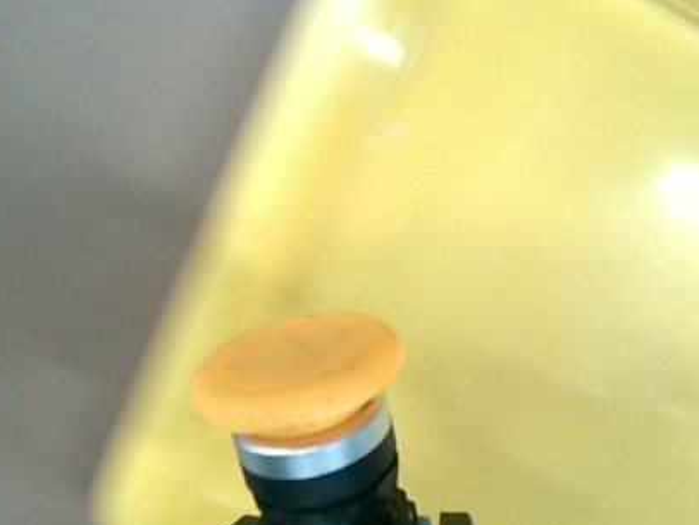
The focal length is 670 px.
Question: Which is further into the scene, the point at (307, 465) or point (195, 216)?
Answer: point (195, 216)

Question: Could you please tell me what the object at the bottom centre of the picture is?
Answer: It looks like a suction cup on the end of the robot's gripper.

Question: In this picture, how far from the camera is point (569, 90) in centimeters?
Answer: 20.7 centimetres

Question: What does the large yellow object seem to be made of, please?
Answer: Smooth, shiny plastic.

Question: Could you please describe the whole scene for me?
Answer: This is a slightly blurry close view in which a shiny yellow tray-like surface fills most of the picture, with a plain grey surface on the left. Part of the robot's tool, with a rounded orange tip, a silver band and a black body, reaches in from the bottom. Nothing else can be clearly seen on the yellow surface.

